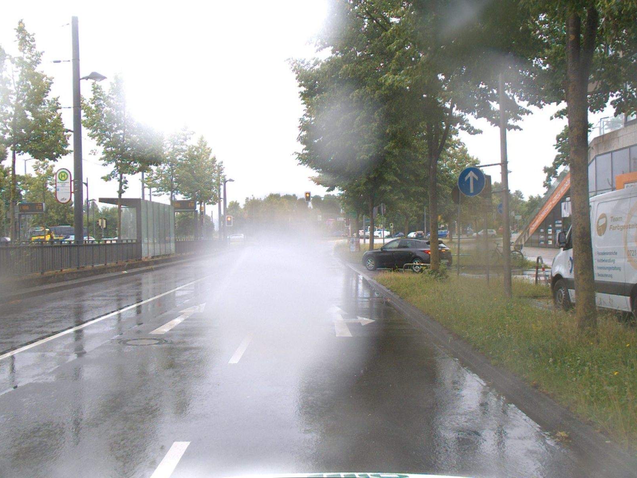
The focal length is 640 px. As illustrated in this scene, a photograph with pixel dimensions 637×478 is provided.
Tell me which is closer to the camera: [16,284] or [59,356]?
[16,284]

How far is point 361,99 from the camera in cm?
1528

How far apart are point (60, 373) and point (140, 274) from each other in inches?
197

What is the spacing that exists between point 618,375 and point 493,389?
215 cm

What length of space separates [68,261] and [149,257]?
9.58 meters

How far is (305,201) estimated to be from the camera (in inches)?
2589

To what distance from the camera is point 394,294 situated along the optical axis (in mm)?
16776

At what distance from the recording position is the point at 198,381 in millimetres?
6895

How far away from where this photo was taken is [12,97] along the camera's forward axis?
18.8m

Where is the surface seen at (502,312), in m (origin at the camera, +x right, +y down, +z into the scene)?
(3.12, 1.19, 10.86)

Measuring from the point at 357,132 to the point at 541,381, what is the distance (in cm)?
1036

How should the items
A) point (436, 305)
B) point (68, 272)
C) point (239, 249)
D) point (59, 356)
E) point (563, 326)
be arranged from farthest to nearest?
point (239, 249), point (59, 356), point (68, 272), point (436, 305), point (563, 326)

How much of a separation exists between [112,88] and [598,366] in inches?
992

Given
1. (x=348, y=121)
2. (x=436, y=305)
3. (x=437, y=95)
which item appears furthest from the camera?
(x=348, y=121)

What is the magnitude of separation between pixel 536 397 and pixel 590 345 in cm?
200

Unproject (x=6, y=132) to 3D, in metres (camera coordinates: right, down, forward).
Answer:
(-8.84, -2.87, 18.27)

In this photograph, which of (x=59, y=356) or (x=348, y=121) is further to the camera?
(x=59, y=356)

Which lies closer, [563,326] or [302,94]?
[563,326]

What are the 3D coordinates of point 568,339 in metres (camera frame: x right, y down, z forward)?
(3.10, 1.18, 7.95)

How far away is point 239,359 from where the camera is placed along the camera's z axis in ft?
27.5

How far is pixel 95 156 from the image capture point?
28.3 meters

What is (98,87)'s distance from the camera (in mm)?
27596

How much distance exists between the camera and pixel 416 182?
125ft
